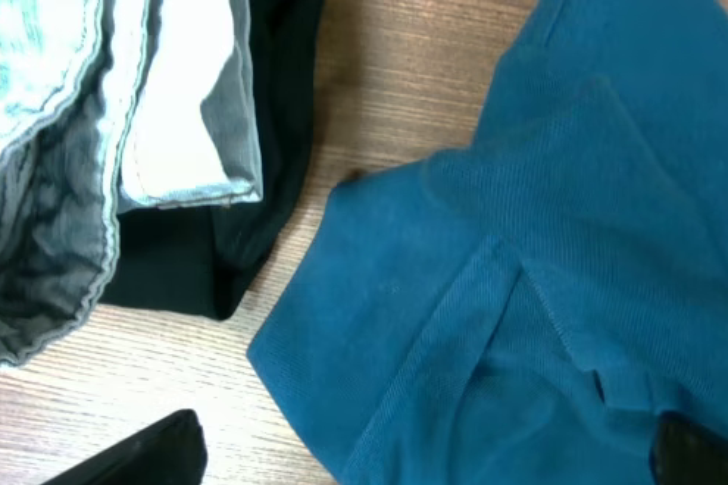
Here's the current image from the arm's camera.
- For the blue cloth located at [625, 265], what's the left/right correction for the gripper (mm)?
- 75 millimetres right
- Give the along-axis distance from the fingertip plane to the blue cloth located at [625, 265]. (Unit: mm)
- about 94 millimetres
- How far across, left or right, is the black cloth located at [193, 249] from the jaws (mm)?
- 87 millimetres left
- So how far away from us is the black cloth located at [193, 249] in this picture (mm)?
- about 174 millimetres
